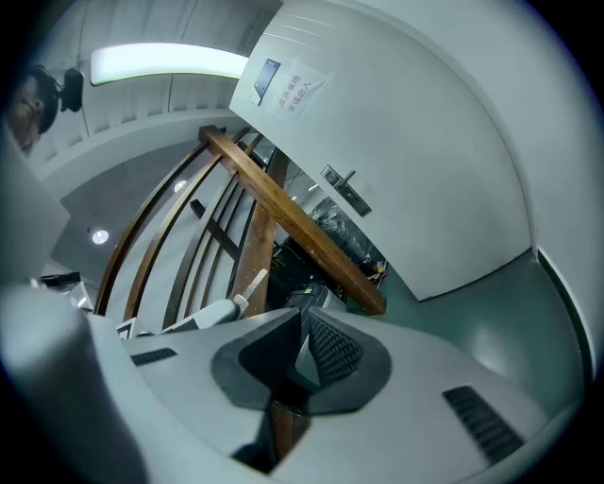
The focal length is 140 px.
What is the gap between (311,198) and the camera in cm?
430.9

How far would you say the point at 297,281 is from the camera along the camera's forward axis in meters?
1.513

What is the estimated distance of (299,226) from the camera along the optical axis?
3.375 ft

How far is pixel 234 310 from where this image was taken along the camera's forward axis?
151 mm

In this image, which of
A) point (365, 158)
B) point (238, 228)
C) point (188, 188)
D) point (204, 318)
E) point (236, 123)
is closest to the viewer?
point (204, 318)

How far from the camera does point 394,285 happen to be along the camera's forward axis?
1.267m

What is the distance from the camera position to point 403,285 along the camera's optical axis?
3.799 feet

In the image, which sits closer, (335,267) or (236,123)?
(335,267)

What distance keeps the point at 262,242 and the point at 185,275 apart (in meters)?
0.527

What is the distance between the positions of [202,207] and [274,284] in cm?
185.9

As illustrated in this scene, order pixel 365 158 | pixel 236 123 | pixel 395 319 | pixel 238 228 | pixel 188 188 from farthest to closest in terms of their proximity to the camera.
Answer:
1. pixel 238 228
2. pixel 236 123
3. pixel 395 319
4. pixel 188 188
5. pixel 365 158

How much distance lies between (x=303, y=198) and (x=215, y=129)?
3.490 meters

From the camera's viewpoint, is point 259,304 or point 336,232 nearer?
point 259,304

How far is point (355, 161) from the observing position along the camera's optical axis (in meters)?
0.646

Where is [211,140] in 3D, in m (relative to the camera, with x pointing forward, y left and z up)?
(0.972, 0.799, 0.878)

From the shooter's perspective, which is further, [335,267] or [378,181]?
[335,267]

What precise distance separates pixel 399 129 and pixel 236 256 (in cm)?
236.6

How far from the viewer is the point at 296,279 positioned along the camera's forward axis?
151.6 centimetres

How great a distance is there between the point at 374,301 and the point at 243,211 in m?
2.479

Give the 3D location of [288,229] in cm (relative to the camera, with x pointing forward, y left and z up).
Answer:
(110.2, 11.5, 8.9)

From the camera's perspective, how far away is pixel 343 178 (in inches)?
28.45

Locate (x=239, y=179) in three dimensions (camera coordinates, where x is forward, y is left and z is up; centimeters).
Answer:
(106.5, 52.6, 50.6)

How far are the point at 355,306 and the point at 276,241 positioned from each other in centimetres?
117.4
